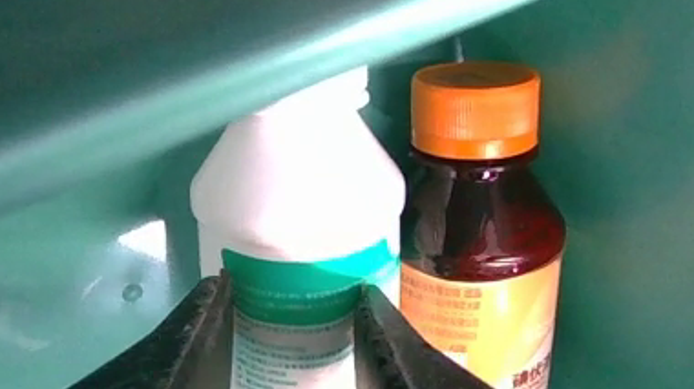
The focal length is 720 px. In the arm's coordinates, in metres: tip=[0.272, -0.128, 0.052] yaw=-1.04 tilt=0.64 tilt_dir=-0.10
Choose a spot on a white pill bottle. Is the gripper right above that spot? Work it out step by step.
White pill bottle: pixel (296, 192)
Spot straight below the gripper: (292, 298)
Error right in the image: about -0.004 m
Error up in the image: about 0.028 m
Image right, in the arm's axes = (cos(yaw), sin(yaw)) = (cos(-1.04), sin(-1.04)) = (0.506, -0.862)
Image up, in the arm's axes = (-sin(yaw), cos(yaw)) = (0.862, 0.506)
Move = error right * image right + error up * image up = -0.004 * (0.506, -0.862) + 0.028 * (0.862, 0.506) = (0.022, 0.018) m
New position = tip + move = (0.272, -0.128) + (0.022, 0.018) = (0.294, -0.110) m
Distance to move = sqrt(0.022^2 + 0.018^2) = 0.028 m
Lined up (within 0.02 m)? 0.028 >= 0.02, so no
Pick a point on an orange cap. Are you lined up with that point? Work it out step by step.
Orange cap: pixel (473, 128)
Spot straight below the gripper: (292, 298)
Error right in the image: about 0.039 m
Error up in the image: about 0.034 m
Image right, in the arm's axes = (cos(yaw), sin(yaw)) = (cos(-1.04), sin(-1.04)) = (0.506, -0.862)
Image up, in the arm's axes = (-sin(yaw), cos(yaw)) = (0.862, 0.506)
Move = error right * image right + error up * image up = 0.039 * (0.506, -0.862) + 0.034 * (0.862, 0.506) = (0.049, -0.016) m
New position = tip + move = (0.272, -0.128) + (0.049, -0.016) = (0.321, -0.144) m
Distance to move = sqrt(0.049^2 + (-0.016)^2) = 0.052 m
Lined up (within 0.02 m)? 0.052 >= 0.02, so no
